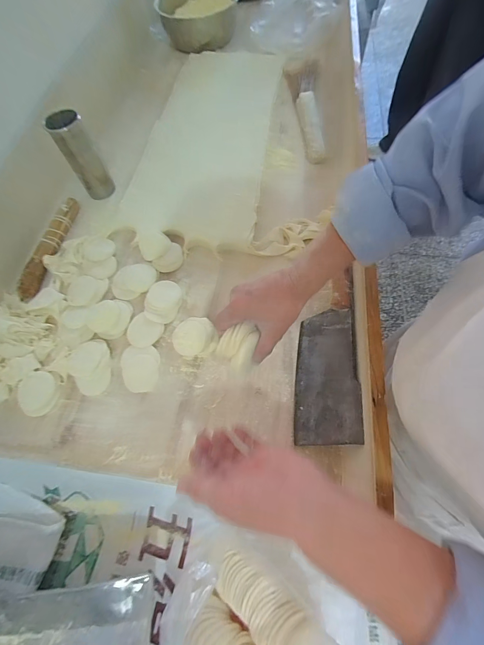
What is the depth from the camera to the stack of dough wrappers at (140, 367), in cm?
47.5
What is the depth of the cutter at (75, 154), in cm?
60.5
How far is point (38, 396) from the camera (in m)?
0.465
